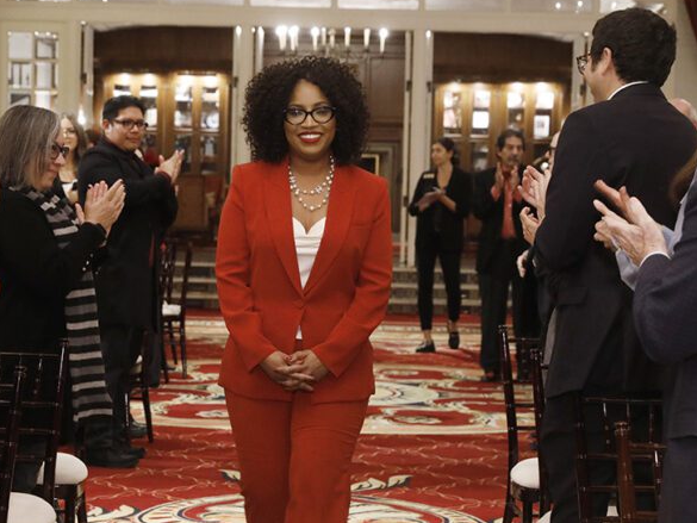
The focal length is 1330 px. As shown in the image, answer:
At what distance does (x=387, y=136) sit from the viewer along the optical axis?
1901cm

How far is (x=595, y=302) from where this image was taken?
351 cm

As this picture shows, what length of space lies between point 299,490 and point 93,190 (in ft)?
5.01

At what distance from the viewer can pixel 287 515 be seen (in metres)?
3.93

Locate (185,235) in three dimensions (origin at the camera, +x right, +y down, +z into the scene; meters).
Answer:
(-2.22, -0.36, 18.02)

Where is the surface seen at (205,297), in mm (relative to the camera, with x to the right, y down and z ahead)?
(-1605, 401, 14844)

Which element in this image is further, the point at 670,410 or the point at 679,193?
the point at 679,193

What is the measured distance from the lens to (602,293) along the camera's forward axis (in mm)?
3504

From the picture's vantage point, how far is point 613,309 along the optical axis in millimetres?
3485

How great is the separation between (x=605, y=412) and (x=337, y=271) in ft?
3.31

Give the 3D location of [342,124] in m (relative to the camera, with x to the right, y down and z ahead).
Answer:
(-0.02, -0.42, 4.14)

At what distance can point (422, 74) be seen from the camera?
14587 millimetres

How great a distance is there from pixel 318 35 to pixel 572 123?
1543 cm

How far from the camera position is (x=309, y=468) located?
3880 millimetres

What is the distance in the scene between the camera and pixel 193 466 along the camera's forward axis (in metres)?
6.80

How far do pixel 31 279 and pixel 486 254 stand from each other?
19.3 ft

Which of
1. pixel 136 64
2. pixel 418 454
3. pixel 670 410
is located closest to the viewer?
pixel 670 410

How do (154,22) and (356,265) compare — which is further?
(154,22)

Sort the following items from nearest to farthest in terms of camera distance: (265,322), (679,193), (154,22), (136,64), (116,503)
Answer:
(679,193) < (265,322) < (116,503) < (154,22) < (136,64)

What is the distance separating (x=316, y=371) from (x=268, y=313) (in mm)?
248

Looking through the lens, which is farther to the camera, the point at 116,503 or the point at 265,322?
the point at 116,503

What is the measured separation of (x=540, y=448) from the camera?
374cm

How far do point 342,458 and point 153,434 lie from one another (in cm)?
376
